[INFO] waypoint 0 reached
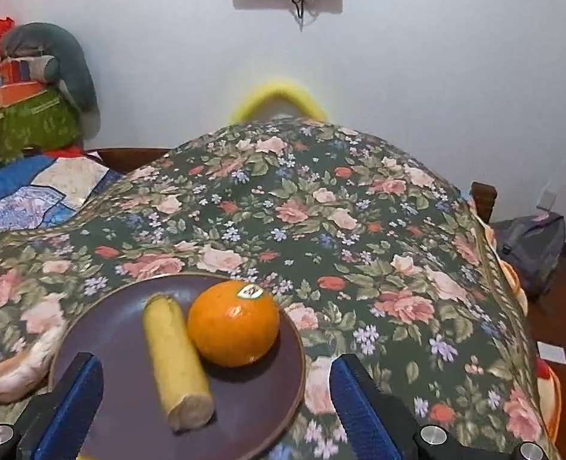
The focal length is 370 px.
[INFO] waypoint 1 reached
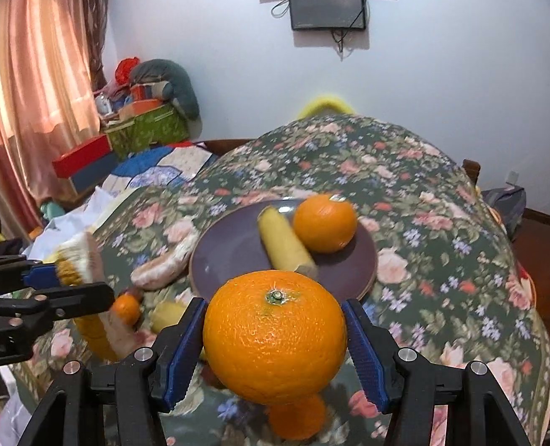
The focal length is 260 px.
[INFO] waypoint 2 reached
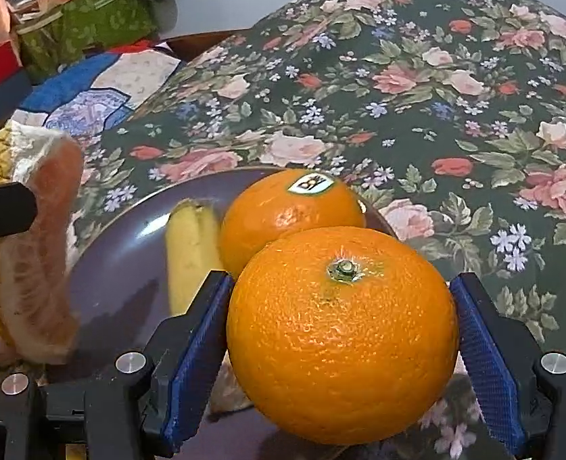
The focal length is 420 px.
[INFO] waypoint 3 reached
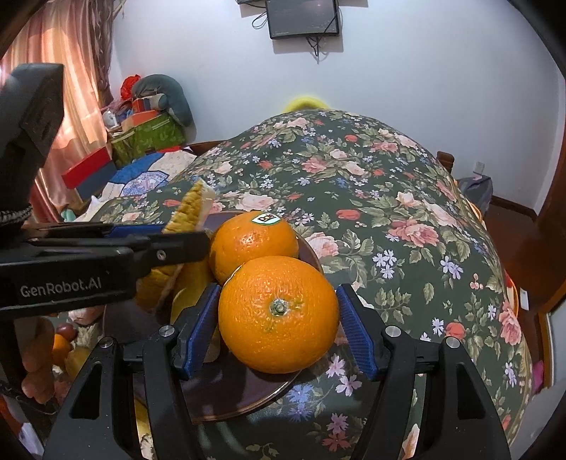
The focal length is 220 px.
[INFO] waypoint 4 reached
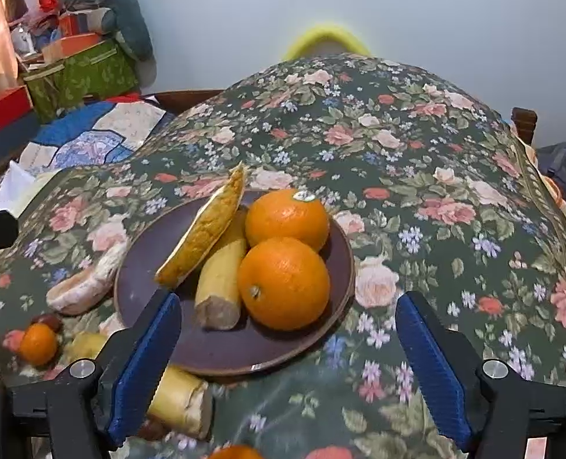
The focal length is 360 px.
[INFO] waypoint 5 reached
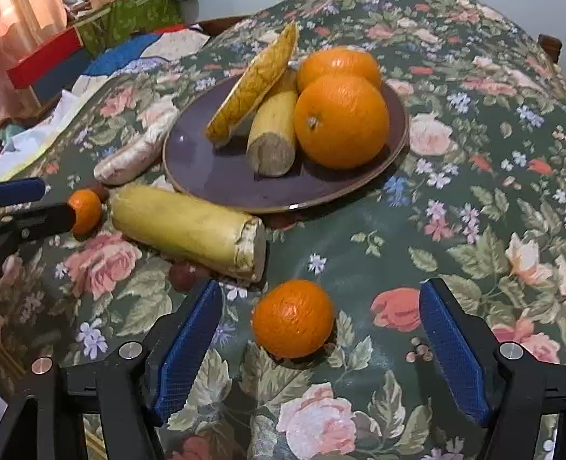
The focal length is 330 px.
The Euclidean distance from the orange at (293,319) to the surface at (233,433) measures 6.0 centimeters.
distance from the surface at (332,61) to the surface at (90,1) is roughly 173.2 centimeters
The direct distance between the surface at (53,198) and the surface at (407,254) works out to 29.2 centimeters.
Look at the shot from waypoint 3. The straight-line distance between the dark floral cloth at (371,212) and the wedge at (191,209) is 19.8 centimeters.
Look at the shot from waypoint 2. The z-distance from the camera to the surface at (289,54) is 46.9 centimeters.
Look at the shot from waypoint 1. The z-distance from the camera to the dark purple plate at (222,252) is 28.8 centimeters.
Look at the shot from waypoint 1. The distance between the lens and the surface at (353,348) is 9.0 centimeters.
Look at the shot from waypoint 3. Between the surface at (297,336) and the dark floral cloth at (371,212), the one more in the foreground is the surface at (297,336).
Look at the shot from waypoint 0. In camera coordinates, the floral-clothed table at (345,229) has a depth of 47.9 centimeters.
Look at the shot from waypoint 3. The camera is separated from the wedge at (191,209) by 14.0 centimeters.
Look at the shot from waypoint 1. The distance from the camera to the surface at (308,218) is 25.6 centimeters.
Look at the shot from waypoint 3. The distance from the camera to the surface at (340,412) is 9.5 centimeters.
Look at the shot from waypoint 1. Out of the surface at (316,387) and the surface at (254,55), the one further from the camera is the surface at (254,55).
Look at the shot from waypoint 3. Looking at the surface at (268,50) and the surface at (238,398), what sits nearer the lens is the surface at (238,398).
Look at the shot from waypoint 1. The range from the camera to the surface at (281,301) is 9.4 centimeters.
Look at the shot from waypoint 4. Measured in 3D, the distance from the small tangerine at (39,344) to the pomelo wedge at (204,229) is 16.0 centimeters.
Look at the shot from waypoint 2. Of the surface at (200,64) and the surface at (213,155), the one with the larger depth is the surface at (200,64).
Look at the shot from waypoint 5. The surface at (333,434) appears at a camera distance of 12.2 centimeters.
